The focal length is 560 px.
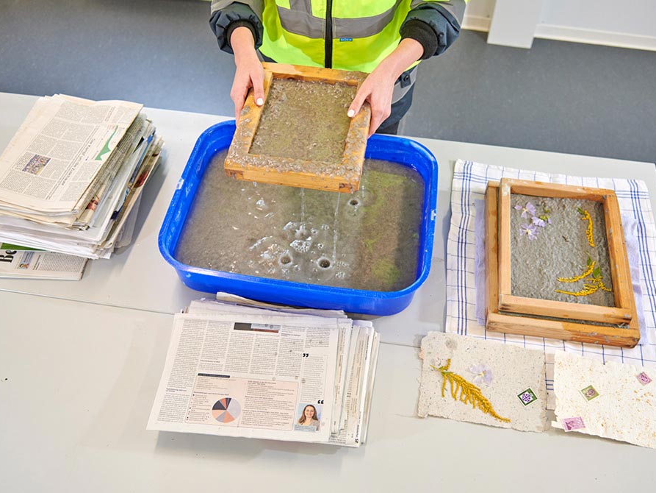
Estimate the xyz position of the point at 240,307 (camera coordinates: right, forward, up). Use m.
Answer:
(-0.22, 1.42, -0.16)

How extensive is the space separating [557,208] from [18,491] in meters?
1.50

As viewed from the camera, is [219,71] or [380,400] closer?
[380,400]

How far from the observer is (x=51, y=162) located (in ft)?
5.01

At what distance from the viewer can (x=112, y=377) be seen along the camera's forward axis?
1.35m

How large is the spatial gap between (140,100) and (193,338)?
198 cm

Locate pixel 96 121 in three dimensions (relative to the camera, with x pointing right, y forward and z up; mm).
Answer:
(-671, 1623, 361)

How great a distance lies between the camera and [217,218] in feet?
5.04

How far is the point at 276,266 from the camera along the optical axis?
1.46 m

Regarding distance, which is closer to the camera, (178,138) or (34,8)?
(178,138)

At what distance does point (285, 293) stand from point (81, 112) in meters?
0.86

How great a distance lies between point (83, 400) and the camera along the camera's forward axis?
132 centimetres

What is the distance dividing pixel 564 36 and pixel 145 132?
256cm

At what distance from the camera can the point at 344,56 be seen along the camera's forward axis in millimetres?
1563

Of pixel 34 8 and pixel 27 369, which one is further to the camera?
pixel 34 8

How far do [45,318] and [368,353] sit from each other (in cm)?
84

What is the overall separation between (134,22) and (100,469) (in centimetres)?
283

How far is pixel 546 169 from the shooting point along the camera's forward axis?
5.73ft

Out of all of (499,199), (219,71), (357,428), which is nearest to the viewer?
(357,428)

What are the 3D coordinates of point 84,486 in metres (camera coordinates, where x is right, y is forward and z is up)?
(-0.53, 1.21, -0.52)

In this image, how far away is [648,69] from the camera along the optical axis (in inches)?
122

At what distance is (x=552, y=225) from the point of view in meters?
1.53

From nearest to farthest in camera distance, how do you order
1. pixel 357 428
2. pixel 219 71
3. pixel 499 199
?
1. pixel 357 428
2. pixel 499 199
3. pixel 219 71
